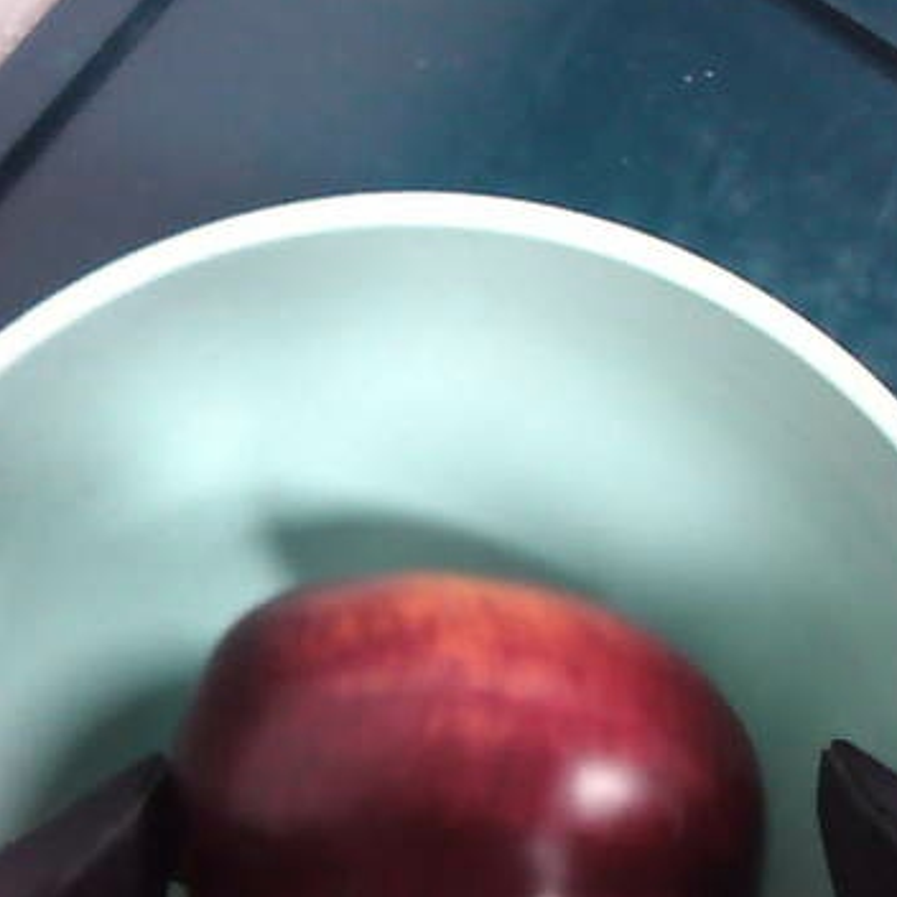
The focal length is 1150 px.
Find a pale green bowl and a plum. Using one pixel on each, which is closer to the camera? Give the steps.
Pale green bowl: pixel (434, 350), depth: about 13.2 cm
Plum: pixel (459, 860), depth: about 9.9 cm
Comparison: 9.9 < 13.2
Closer to the camera: plum
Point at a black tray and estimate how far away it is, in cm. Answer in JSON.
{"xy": [689, 70], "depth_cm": 18.4}
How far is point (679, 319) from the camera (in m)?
0.118
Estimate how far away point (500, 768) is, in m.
0.101
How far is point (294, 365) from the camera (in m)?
0.129
